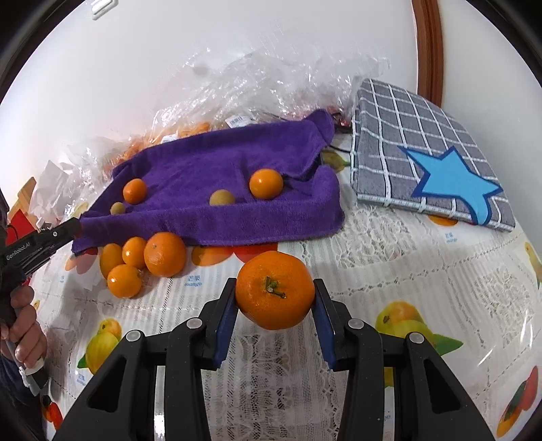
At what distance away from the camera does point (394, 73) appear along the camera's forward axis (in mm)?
358

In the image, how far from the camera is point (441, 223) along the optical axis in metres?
0.17

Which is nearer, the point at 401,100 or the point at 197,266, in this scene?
the point at 197,266

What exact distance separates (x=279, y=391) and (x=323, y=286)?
73 mm

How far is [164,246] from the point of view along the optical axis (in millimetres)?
159

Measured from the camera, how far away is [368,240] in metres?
0.17

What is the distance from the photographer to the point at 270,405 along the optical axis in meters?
0.09

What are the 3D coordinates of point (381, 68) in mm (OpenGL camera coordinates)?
(204, 310, -268)

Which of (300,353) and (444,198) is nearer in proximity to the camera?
(300,353)

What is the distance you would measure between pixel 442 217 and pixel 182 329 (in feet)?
0.81

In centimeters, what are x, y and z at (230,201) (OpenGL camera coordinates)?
(-4.3, 2.8, -19.8)

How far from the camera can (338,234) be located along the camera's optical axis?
17.9cm

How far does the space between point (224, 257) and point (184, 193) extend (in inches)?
5.06

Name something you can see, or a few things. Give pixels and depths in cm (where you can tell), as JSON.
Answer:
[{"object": "large orange", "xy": [275, 290], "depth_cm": 9.5}, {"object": "fruit-print lace tablecloth", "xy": [390, 271]}, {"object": "purple towel", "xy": [217, 163], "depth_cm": 29.6}, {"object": "blue star", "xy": [423, 156], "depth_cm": 21.7}]

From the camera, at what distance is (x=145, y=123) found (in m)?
0.41

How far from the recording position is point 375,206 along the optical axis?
0.20 meters

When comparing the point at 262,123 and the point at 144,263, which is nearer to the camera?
the point at 144,263

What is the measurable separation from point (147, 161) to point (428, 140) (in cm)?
49.0
